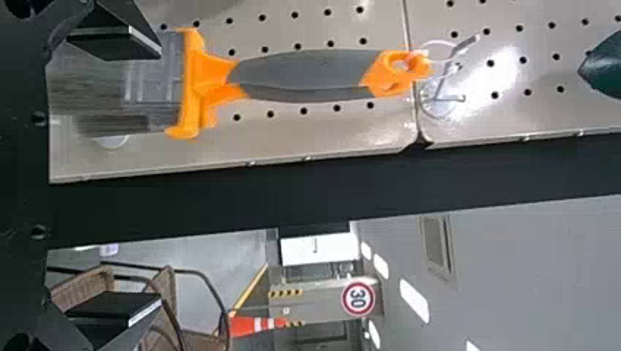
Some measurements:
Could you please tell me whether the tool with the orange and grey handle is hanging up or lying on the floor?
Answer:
Hanging up
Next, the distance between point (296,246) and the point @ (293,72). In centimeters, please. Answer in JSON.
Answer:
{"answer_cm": 486.3}
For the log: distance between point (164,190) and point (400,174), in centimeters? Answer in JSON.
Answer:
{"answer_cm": 21.8}
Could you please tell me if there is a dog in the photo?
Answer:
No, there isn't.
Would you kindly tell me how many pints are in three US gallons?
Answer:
There are 24 US pints in three US gallons.
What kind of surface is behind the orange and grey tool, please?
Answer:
A light-coloured pegboard
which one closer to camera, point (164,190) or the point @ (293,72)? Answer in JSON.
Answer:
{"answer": "point @ (293,72)"}
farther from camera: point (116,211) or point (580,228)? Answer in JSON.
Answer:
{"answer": "point (580,228)"}
